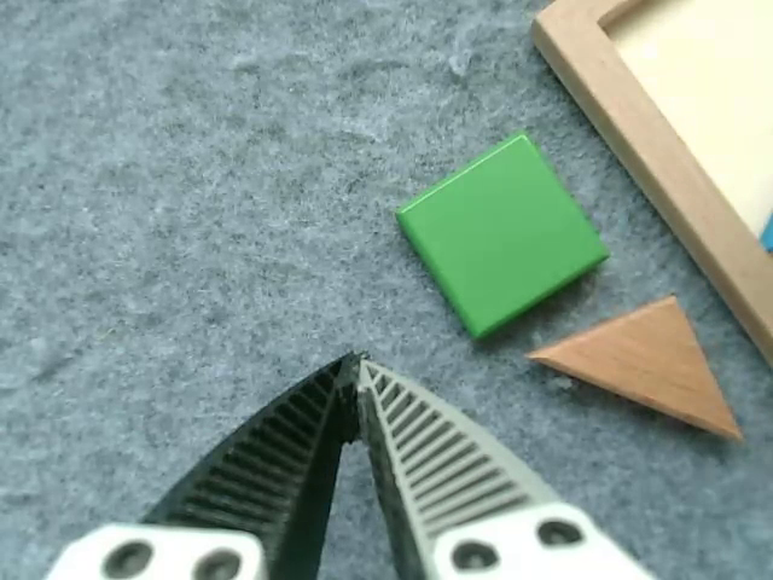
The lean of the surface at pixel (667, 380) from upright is 86 degrees.
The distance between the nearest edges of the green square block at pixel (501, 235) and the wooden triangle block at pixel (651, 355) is 0.9 cm.
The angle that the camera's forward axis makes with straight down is 6 degrees.
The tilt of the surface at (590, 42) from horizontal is 4 degrees.
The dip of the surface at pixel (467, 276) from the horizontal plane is 2 degrees.
